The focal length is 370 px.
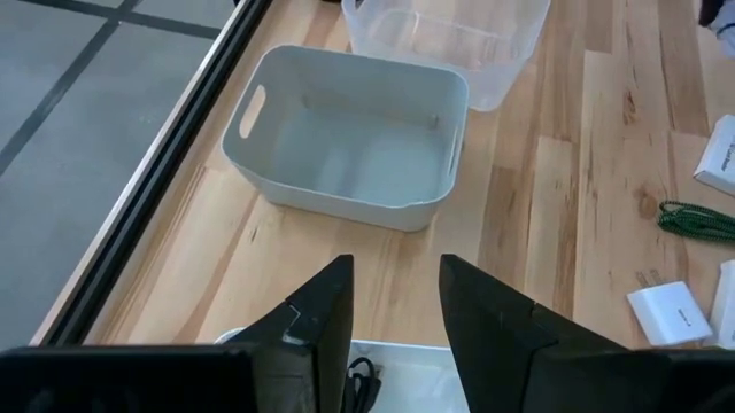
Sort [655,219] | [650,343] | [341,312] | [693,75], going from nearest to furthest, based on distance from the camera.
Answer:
[341,312], [650,343], [655,219], [693,75]

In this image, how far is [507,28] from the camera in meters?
0.467

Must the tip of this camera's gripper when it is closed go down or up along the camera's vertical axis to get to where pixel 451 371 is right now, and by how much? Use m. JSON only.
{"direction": "down", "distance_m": 0.113}

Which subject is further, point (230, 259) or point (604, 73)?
point (604, 73)

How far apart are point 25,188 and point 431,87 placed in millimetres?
1652

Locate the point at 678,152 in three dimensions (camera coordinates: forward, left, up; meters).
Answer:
(0.386, -0.323, 0.060)

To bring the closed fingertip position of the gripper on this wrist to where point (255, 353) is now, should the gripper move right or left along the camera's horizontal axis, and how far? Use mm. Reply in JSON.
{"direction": "left", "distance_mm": 21}

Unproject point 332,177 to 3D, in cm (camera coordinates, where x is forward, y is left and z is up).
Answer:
(37.9, 3.9, 3.3)

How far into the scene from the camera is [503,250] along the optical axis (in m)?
0.347

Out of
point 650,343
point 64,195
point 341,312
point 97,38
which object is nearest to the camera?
point 341,312

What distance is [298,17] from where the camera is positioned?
48.1 cm

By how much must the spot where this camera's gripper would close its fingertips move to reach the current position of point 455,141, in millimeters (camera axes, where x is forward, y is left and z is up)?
(220, -65, 79)

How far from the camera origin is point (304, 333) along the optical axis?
0.061 meters

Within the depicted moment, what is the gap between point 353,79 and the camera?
0.369 metres

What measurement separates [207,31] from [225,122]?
1.532m

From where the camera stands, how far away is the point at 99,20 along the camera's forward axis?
5.583ft

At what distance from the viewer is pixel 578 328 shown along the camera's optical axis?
0.064 metres

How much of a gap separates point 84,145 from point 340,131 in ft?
4.868

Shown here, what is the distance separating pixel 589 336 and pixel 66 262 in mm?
1573

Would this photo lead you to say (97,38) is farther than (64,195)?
Yes

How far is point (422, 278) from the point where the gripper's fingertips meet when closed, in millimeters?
235

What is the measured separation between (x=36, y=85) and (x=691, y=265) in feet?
7.102

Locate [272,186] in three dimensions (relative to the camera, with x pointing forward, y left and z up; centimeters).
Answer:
(33.0, 8.7, 2.0)

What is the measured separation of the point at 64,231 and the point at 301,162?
1.328 m

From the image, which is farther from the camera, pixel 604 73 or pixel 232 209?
pixel 604 73

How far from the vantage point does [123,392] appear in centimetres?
3.5

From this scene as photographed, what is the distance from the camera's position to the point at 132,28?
1674 millimetres
